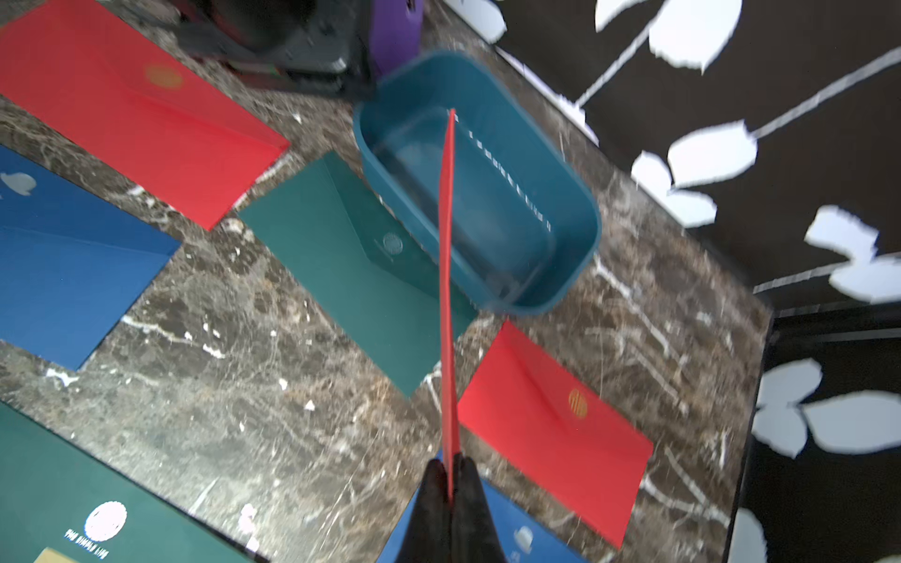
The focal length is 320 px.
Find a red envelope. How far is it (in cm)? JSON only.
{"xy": [89, 77], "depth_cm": 27.1}
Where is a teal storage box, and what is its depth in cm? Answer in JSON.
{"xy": [527, 217], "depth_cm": 37.6}
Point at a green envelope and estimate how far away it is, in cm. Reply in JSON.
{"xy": [324, 224], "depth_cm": 30.5}
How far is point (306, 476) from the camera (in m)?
0.257
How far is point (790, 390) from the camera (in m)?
0.471
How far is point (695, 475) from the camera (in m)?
0.374
